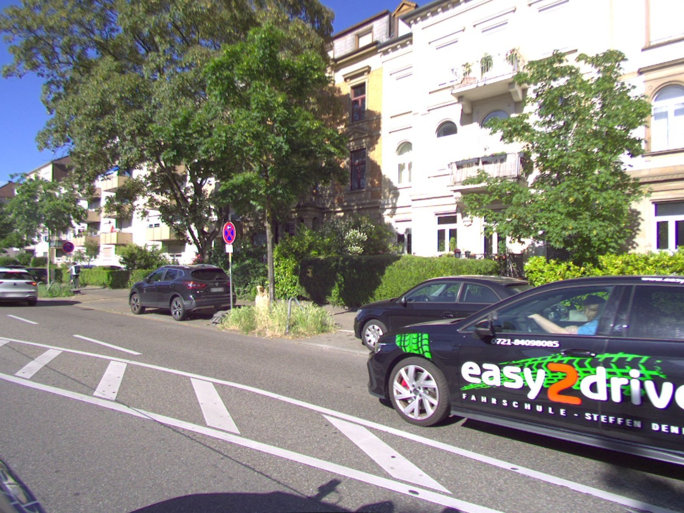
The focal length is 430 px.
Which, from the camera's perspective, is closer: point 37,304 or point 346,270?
point 346,270

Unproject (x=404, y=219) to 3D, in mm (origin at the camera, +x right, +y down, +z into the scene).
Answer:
(3191, -1855, 21967)

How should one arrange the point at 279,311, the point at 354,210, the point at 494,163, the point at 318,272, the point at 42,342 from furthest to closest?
the point at 354,210, the point at 494,163, the point at 318,272, the point at 279,311, the point at 42,342

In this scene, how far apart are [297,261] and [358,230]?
509 centimetres

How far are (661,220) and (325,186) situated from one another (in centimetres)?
1239

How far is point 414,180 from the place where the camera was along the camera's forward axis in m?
21.7

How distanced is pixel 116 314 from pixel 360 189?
14.2 meters

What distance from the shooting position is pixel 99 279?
1143 inches

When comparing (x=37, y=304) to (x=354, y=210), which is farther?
(x=354, y=210)

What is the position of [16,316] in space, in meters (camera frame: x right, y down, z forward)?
(-10.09, 1.83, 13.05)

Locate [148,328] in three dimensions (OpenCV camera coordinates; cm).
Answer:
(-508, 183, 1111)

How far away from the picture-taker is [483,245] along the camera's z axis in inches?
706

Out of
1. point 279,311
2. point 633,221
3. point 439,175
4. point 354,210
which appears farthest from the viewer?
point 354,210

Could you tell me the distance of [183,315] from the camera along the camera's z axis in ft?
40.1

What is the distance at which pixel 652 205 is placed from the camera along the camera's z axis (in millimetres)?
15434

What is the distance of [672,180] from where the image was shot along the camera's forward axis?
49.2 feet

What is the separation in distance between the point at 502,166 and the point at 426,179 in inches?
158

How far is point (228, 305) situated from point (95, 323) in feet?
12.0

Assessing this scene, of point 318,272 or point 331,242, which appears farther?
point 331,242

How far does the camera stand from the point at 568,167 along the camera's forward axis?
42.1ft

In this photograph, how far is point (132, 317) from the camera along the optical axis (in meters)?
13.9

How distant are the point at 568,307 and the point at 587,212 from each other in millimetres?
9591

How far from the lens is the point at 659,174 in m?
15.2
